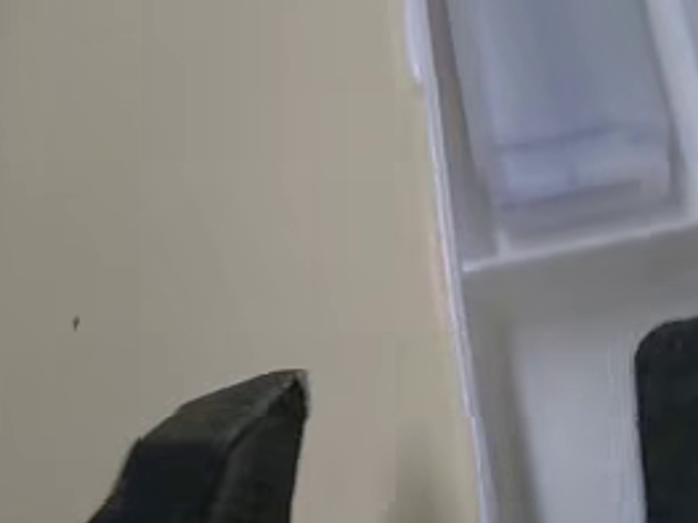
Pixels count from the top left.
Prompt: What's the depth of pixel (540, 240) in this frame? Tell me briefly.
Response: 13.2 centimeters, roughly.

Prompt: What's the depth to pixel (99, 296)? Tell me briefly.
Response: Around 16.0 centimeters.

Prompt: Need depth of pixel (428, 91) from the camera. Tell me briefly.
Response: Depth: 14.7 centimeters.

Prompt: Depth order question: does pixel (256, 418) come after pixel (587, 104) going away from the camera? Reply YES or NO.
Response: NO

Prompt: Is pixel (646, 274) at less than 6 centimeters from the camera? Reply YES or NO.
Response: NO

